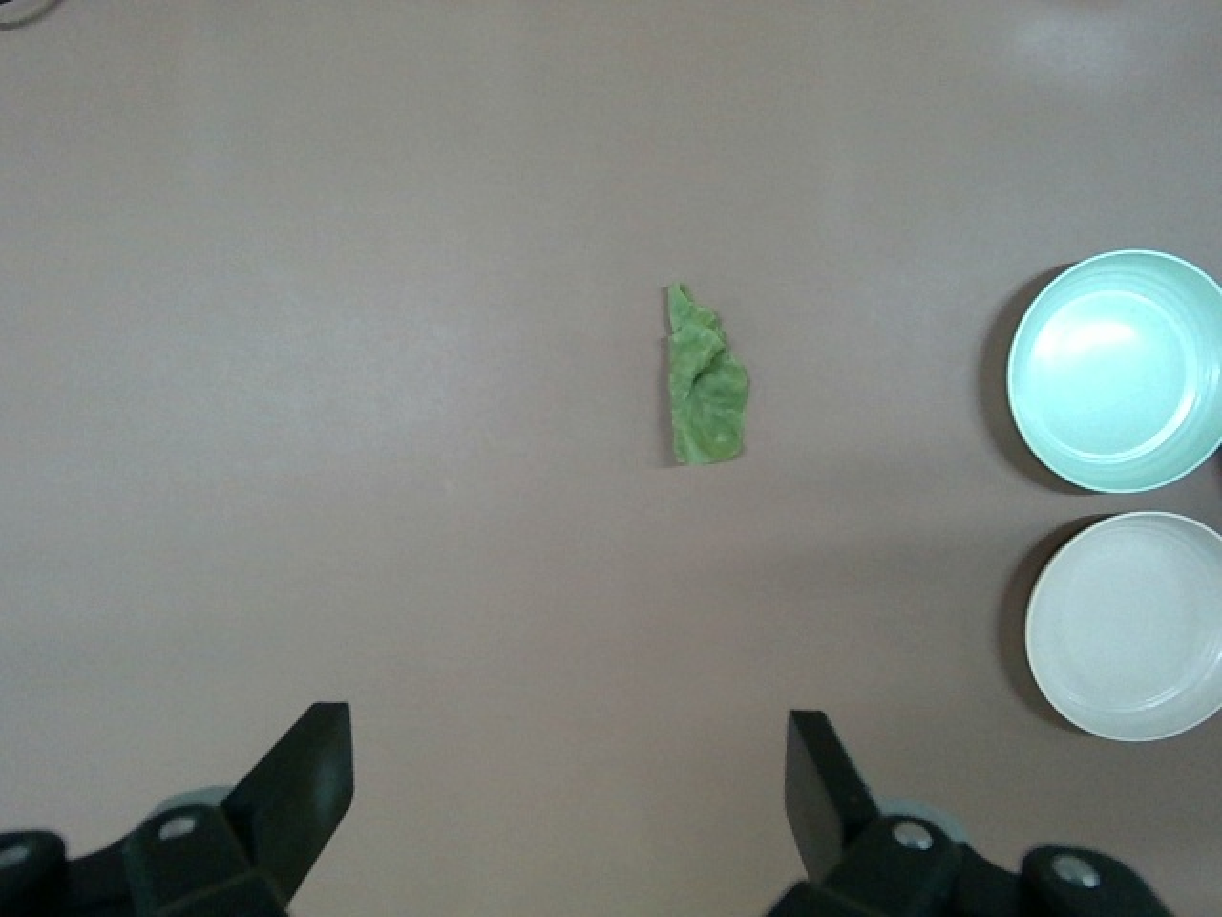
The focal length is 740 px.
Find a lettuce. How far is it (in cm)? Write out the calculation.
Location: (705, 375)
Edges: (707, 308), (707, 463)
Span in pixels = 463 − 308 = 155 px
Real span ≈ 12.7 cm
Distance = focal length × real span ÷ span in pixels = 740 × 12.7 ÷ 155 = 60.6 cm
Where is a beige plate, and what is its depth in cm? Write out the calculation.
Location: (1131, 623)
Edges: (1122, 514), (1122, 740)
Span in pixels = 740 − 514 = 226 px
Real span ≈ 19.4 cm
Distance = focal length × real span ÷ span in pixels = 740 × 19.4 ÷ 226 = 63.5 cm
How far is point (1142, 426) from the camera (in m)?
0.619
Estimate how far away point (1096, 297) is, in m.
0.614
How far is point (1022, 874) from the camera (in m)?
0.100
